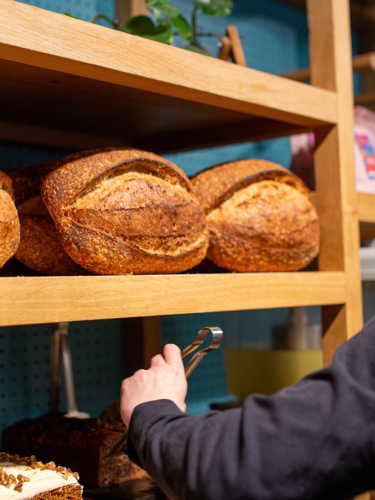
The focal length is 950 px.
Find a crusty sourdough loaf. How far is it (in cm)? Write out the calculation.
Location: (126, 212)
Endpoints: (42, 182), (207, 243)
Apparent size = sqrt((207 - 42)**2 + (243 - 182)**2) = 176 px
Actual size ~ 23.0 cm
Depth = focal length * actual size / apparent size = 950 * 23.0 / 176 = 124.1 cm
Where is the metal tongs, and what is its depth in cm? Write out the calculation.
Location: (190, 367)
Endpoints: (106, 455), (220, 328)
Apparent size = sqrt((220 - 106)**2 + (455 - 328)**2) = 171 px
Actual size ~ 23.4 cm
Depth = focal length * actual size / apparent size = 950 * 23.4 / 171 = 130.0 cm
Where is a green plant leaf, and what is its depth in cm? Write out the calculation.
Location: (147, 29)
Endpoints: (124, 22), (172, 37)
Apparent size = sqrt((172 - 124)**2 + (37 - 22)**2) = 50 px
Actual size ~ 7.9 cm
Depth = focal length * actual size / apparent size = 950 * 7.9 / 50 = 150.1 cm
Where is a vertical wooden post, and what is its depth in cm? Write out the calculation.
Location: (335, 168)
Endpoints: (328, 0), (363, 497)
Apparent size = sqrt((363 - 328)**2 + (497 - 0)**2) = 498 px
Actual size ~ 79.9 cm
Depth = focal length * actual size / apparent size = 950 * 79.9 / 498 = 152.4 cm
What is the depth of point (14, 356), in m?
1.552
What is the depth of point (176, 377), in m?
1.173
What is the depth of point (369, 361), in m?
1.000
